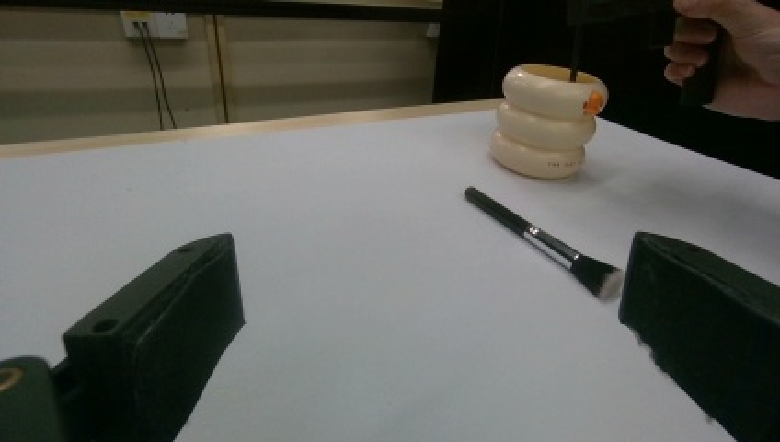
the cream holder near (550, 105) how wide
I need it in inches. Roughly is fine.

4 in

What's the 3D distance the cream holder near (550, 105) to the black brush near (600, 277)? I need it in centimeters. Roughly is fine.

18 cm

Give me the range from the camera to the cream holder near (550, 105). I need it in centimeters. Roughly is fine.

37 cm

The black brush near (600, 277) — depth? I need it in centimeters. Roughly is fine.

26 cm

